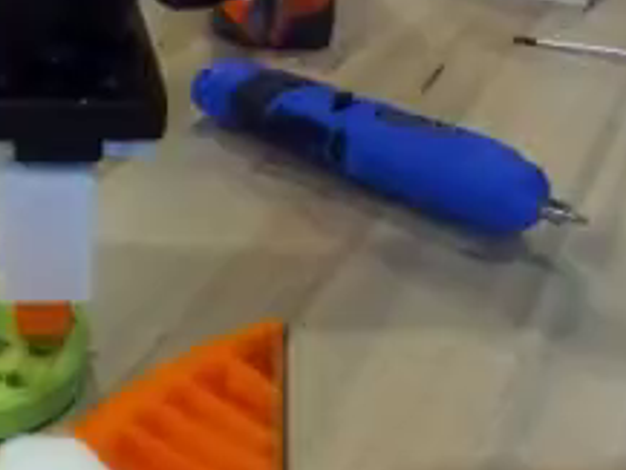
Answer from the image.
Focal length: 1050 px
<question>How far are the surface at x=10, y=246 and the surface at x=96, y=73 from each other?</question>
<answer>6.6 centimeters</answer>
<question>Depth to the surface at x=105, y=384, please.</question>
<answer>41.4 centimeters</answer>
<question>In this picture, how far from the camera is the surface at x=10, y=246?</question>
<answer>34.1 centimeters</answer>
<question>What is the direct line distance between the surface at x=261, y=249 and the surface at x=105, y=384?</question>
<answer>12.3 centimeters</answer>
